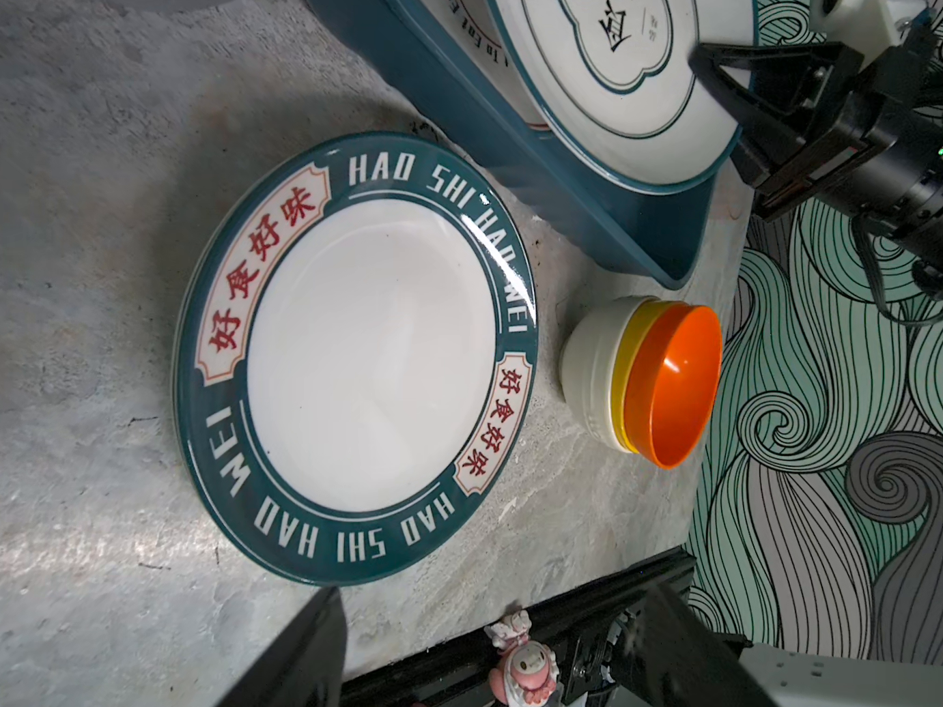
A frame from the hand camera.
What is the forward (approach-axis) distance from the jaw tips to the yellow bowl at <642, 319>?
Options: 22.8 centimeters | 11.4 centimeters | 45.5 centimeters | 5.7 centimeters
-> 22.8 centimeters
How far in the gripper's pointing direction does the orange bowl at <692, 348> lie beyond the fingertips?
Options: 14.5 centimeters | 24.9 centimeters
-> 24.9 centimeters
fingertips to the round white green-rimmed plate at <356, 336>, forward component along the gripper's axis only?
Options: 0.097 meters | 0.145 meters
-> 0.145 meters
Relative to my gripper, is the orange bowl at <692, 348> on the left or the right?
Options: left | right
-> right
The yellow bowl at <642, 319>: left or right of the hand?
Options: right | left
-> right
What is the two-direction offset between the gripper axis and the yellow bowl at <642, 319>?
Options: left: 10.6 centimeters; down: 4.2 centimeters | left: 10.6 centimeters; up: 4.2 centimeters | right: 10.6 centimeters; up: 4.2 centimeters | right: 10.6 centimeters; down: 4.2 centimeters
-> right: 10.6 centimeters; down: 4.2 centimeters
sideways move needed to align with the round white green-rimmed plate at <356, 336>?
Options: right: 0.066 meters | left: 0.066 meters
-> left: 0.066 meters
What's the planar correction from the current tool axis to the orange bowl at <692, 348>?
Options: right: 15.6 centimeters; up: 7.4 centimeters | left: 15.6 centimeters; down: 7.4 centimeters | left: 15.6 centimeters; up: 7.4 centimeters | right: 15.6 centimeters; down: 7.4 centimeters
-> right: 15.6 centimeters; down: 7.4 centimeters
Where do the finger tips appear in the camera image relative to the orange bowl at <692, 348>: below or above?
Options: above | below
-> below
